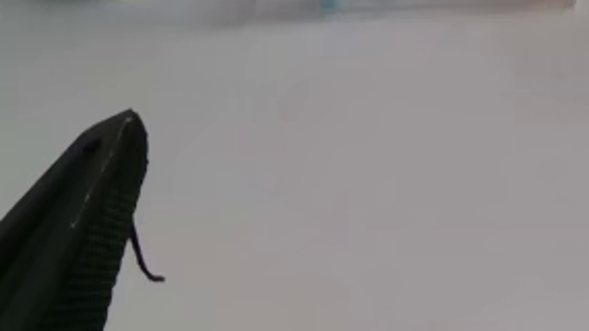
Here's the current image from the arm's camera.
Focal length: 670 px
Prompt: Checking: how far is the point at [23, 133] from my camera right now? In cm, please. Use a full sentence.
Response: The point at [23, 133] lies at roughly 39.3 centimeters from the camera.

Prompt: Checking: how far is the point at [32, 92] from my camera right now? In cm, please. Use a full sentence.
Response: The point at [32, 92] lies at roughly 42.6 centimeters from the camera.

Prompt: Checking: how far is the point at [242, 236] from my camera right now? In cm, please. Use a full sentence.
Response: The point at [242, 236] lies at roughly 31.4 centimeters from the camera.

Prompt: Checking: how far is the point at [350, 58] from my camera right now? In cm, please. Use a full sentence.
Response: The point at [350, 58] lies at roughly 42.5 centimeters from the camera.

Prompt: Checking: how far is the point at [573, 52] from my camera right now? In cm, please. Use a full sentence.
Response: The point at [573, 52] lies at roughly 41.3 centimeters from the camera.

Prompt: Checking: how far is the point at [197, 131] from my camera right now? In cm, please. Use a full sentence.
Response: The point at [197, 131] lies at roughly 38.1 centimeters from the camera.

